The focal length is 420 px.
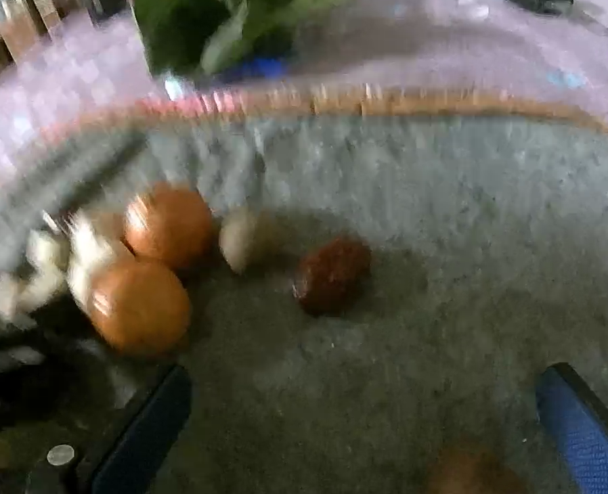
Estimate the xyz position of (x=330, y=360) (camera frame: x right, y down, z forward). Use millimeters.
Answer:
(8, 36, 128)

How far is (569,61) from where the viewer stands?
0.692ft

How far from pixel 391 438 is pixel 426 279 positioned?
55 mm

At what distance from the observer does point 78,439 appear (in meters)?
0.12

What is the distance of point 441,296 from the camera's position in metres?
0.13

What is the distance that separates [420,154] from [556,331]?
94 mm

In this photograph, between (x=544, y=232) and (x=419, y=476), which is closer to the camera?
(x=419, y=476)

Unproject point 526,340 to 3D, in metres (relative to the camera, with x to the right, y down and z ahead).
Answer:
(0.069, 0.030, 0.115)

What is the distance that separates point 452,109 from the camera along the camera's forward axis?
17.3 centimetres

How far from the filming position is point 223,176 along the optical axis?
0.19m

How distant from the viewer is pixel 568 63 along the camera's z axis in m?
0.21

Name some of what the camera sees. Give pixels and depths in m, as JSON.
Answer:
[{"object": "brown round fruit", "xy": [477, 491], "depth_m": 0.092}]

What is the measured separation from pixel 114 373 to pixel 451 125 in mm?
173

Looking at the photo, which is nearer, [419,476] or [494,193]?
[419,476]

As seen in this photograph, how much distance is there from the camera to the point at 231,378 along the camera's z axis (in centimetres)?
13.1

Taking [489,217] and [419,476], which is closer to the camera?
[419,476]

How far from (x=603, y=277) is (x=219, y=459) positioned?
0.466 feet

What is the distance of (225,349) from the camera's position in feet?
0.45
